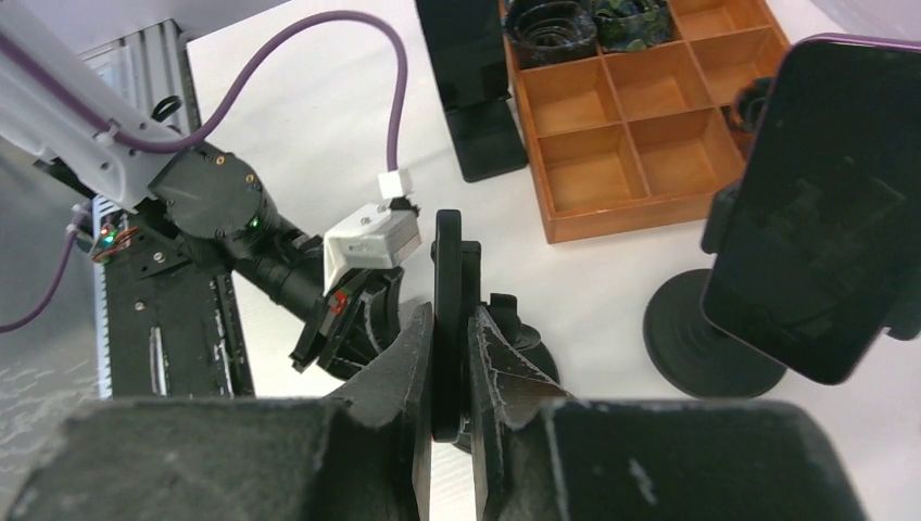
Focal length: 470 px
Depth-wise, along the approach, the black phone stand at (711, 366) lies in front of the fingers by 0.087 m.
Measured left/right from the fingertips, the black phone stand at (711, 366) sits 0.201 m to the right.
